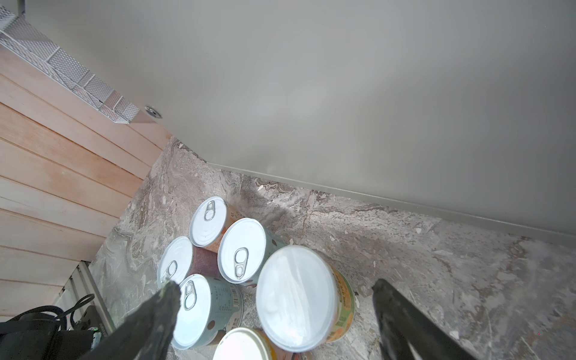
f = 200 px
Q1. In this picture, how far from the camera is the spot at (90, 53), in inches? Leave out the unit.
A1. 9.8

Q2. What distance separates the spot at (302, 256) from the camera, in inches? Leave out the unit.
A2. 7.2

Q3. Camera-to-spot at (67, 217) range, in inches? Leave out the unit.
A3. 22.7

